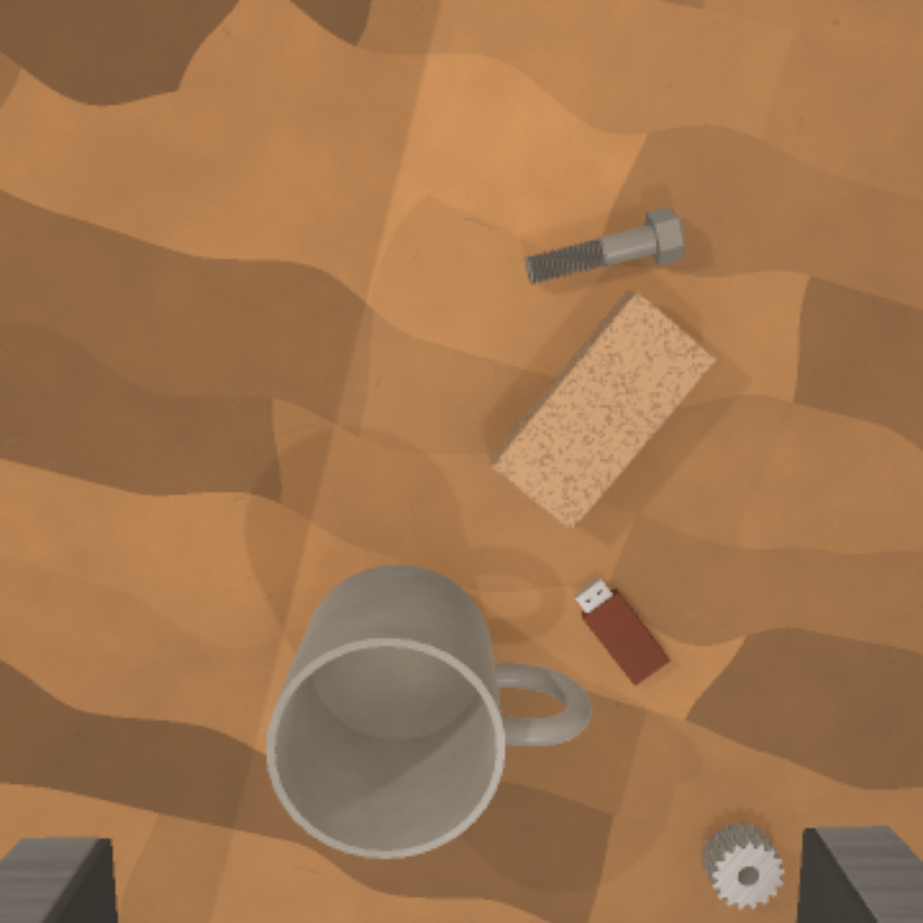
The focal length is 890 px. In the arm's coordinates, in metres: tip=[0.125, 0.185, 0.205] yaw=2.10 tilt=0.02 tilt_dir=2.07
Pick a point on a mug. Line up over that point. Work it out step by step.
Mug: pixel (401, 716)
Where the gripper would land: (445, 448)
Gap right in the picture ≈ -0.020 m
Gap up in the picture ≈ -0.120 m
Picture right, in the arm's axes = (cos(yaw), sin(yaw)) = (cos(2.10), sin(2.10)) = (-0.505, 0.863)
Picture up, in the arm's axes = (-sin(yaw), cos(yaw)) = (-0.863, -0.505)
Move = gap right * picture right + gap up * picture up = -0.020 * (-0.505, 0.863) + (-0.120) * (-0.863, -0.505) = (0.114, 0.043) m
Goal = tip + move = (0.125, 0.185) + (0.114, 0.043) = (0.239, 0.228) m
Distance to move = sqrt(0.114^2 + 0.043^2) = 0.122 m
Lined up already (within 0.02 m)? 0.122 >= 0.02, so no
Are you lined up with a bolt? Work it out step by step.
Bolt: pixel (614, 249)
Where the gripper would land: (445, 448)
Gap right in the picture ≈ 0.067 m
Gap up in the picture ≈ 0.083 m
Picture right, in the arm's axes = (cos(yaw), sin(yaw)) = (cos(2.10), sin(2.10)) = (-0.505, 0.863)
Picture up, in the arm's axes = (-sin(yaw), cos(yaw)) = (-0.863, -0.505)
Move = gap right * picture right + gap up * picture up = 0.067 * (-0.505, 0.863) + 0.083 * (-0.863, -0.505) = (-0.105, 0.016) m
Goal = tip + move = (0.125, 0.185) + (-0.105, 0.016) = (0.020, 0.201) m
Distance to move = sqrt((-0.105)^2 + 0.016^2) = 0.106 m
Lined up (within 0.02 m)? 0.106 >= 0.02, so no
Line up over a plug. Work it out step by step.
Plug: pixel (621, 631)
Where the gripper would land: (445, 448)
Gap right in the picture ≈ 0.077 m
Gap up in the picture ≈ -0.081 m
Picture right, in the arm's axes = (cos(yaw), sin(yaw)) = (cos(2.10), sin(2.10)) = (-0.505, 0.863)
Picture up, in the arm's axes = (-sin(yaw), cos(yaw)) = (-0.863, -0.505)
Move = gap right * picture right + gap up * picture up = 0.077 * (-0.505, 0.863) + (-0.081) * (-0.863, -0.505) = (0.031, 0.107) m
Goal = tip + move = (0.125, 0.185) + (0.031, 0.107) = (0.156, 0.292) m
Distance to move = sqrt(0.031^2 + 0.107^2) = 0.111 m
Lined up already (within 0.02 m)? 0.111 >= 0.02, so no
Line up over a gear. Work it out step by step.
Gear: pixel (742, 865)
Where the gripper would land: (445, 448)
Gap right in the picture ≈ 0.134 m
Gap up in the picture ≈ -0.189 m
Picture right, in the arm's axes = (cos(yaw), sin(yaw)) = (cos(2.10), sin(2.10)) = (-0.505, 0.863)
Picture up, in the arm's axes = (-sin(yaw), cos(yaw)) = (-0.863, -0.505)
Move = gap right * picture right + gap up * picture up = 0.134 * (-0.505, 0.863) + (-0.189) * (-0.863, -0.505) = (0.095, 0.211) m
Goal = tip + move = (0.125, 0.185) + (0.095, 0.211) = (0.220, 0.396) m
Distance to move = sqrt(0.095^2 + 0.211^2) = 0.231 m
Lined up already (within 0.02 m)? 0.231 >= 0.02, so no
